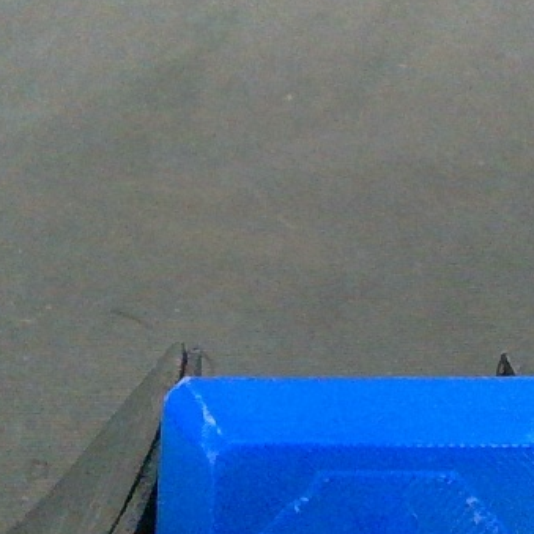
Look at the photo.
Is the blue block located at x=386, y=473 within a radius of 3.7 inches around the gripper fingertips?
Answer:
yes
